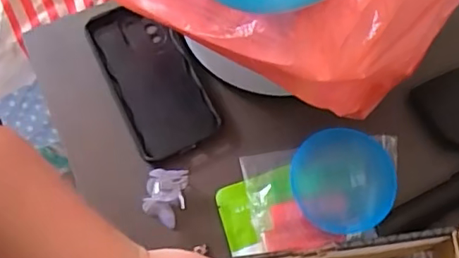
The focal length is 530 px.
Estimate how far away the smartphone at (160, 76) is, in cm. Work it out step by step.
Edge pixels: (120, 7), (185, 151)
True size across the line of sight ≈ 15.2 cm
Size in the image = √((185 − 120)² + (151 − 7)²) = 158 px
Depth = focal length × true size ÷ size in the image = 530 × 15.2 ÷ 158 = 51.0 cm
